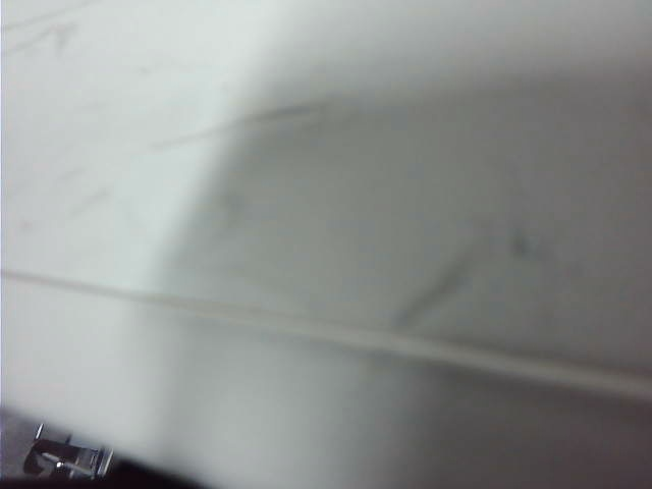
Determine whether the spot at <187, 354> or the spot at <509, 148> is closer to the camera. The spot at <509, 148>.
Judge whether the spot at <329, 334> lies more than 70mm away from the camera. Yes.
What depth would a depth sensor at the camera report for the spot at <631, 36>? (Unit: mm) ~133mm.
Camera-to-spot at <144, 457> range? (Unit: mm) ~155mm.
